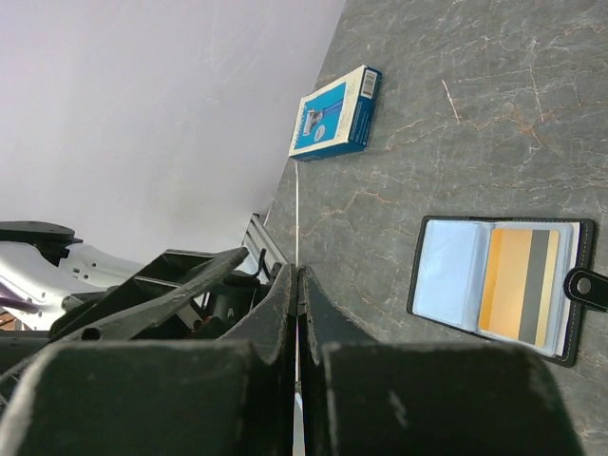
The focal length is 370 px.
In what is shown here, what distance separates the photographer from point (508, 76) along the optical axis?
34.3 cm

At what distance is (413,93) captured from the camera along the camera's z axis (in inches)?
17.98

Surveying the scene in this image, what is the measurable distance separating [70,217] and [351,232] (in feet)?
1.843

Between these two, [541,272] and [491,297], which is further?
[491,297]

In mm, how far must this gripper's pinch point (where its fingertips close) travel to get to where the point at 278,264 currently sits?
526

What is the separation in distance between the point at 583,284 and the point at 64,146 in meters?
0.774

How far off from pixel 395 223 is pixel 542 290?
0.611ft

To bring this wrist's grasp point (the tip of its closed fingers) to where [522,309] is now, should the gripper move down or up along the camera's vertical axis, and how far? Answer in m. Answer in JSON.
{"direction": "down", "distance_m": 0.043}

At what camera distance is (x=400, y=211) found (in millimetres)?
435

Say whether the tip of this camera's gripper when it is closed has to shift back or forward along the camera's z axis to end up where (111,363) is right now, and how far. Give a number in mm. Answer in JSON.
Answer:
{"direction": "back", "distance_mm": 116}

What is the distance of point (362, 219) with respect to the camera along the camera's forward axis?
1.622 ft

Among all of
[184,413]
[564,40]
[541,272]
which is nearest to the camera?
[184,413]

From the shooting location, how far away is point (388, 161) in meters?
0.474

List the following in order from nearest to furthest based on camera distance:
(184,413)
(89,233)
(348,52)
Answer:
(184,413)
(348,52)
(89,233)

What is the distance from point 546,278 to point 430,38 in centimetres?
32.5

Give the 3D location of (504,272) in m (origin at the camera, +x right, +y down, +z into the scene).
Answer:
(0.164, 0.035, 0.298)

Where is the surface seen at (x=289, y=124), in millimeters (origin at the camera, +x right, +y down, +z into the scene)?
(-28, -225, 803)

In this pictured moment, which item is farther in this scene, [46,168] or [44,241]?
[46,168]

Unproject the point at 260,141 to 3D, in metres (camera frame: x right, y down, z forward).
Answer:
(-0.089, -0.189, 0.795)

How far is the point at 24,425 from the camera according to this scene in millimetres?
30

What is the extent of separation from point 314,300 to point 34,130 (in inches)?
29.27

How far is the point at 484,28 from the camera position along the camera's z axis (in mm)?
380

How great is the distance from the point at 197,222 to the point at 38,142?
32.1cm

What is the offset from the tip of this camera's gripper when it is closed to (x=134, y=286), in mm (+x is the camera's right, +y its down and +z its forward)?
(-91, 14, 57)

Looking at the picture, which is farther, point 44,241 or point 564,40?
point 44,241

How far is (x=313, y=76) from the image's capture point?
77.8 centimetres

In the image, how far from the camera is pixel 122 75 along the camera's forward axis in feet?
2.167
